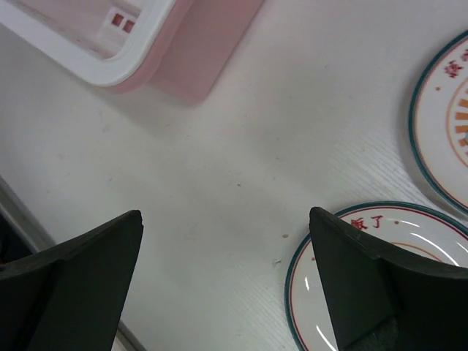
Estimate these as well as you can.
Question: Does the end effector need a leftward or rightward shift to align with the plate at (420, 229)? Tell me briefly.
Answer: Hmm, right.

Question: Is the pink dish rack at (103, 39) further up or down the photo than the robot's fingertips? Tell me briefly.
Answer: The pink dish rack at (103, 39) is further up in the photo.

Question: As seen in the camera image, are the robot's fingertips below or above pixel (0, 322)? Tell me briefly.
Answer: In the camera image, the robot's fingertips are above pixel (0, 322).

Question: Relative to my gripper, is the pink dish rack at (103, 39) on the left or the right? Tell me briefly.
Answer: Left for the pink dish rack.

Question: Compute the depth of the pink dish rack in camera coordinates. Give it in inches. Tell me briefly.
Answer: 13.5 inches or so.

